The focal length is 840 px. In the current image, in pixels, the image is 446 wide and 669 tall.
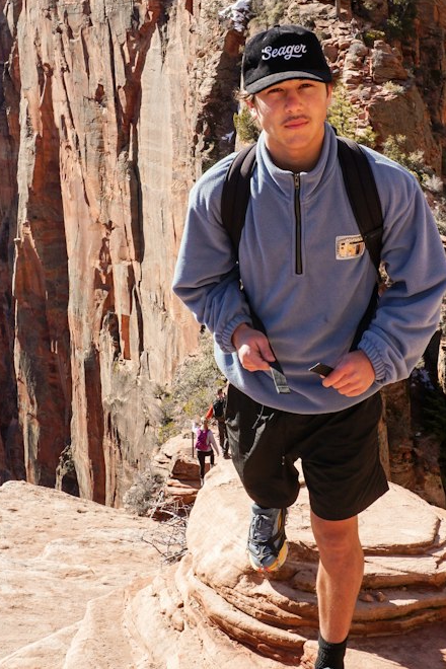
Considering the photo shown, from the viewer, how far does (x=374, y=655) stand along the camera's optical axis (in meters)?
3.47

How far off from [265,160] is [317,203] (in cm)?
23

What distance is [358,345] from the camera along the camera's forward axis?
2.71 m

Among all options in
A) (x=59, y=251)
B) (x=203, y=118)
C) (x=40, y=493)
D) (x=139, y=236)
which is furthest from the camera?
(x=59, y=251)

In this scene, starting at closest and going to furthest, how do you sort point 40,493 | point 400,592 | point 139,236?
point 400,592 → point 40,493 → point 139,236

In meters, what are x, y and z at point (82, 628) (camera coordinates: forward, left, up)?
(4.14, 0.67, -1.41)

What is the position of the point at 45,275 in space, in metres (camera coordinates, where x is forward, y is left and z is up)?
(28.44, 5.87, 1.99)

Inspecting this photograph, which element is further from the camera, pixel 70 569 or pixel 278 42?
pixel 70 569

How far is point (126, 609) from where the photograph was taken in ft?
14.3

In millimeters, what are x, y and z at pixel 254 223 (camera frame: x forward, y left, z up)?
(2777, -109, 369)

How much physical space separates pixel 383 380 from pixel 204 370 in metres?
9.22

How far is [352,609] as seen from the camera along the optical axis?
2999 millimetres

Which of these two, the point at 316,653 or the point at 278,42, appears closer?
the point at 278,42

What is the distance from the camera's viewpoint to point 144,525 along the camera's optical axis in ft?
22.3

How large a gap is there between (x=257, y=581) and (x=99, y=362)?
781 inches

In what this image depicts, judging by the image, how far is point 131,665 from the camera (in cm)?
380

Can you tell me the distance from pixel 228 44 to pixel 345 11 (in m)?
2.79

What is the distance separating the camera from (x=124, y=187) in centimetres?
2085

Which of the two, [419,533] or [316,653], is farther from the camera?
[419,533]

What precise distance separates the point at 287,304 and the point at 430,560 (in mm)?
1722

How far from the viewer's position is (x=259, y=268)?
110 inches

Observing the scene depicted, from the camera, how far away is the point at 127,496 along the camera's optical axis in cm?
1016

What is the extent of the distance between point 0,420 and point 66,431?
5769 millimetres
